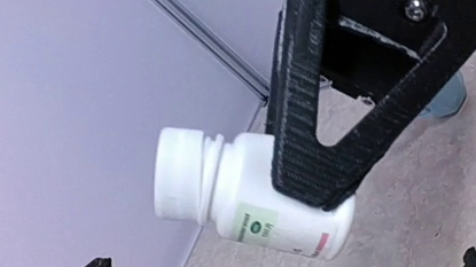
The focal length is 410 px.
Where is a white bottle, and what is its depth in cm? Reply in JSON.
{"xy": [210, 179], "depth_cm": 9.8}
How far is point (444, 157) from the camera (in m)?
0.488
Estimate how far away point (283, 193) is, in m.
0.096
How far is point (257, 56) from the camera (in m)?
0.941
